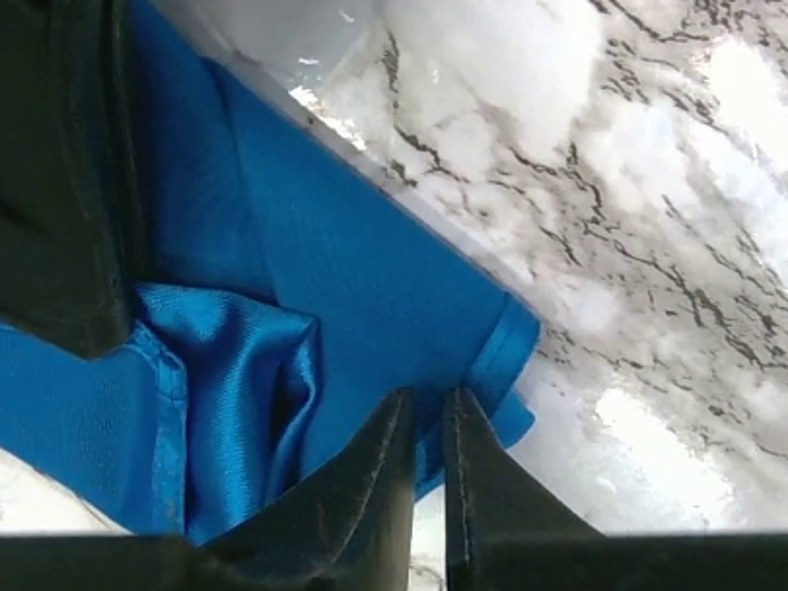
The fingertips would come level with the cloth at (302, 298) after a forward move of 2 cm.
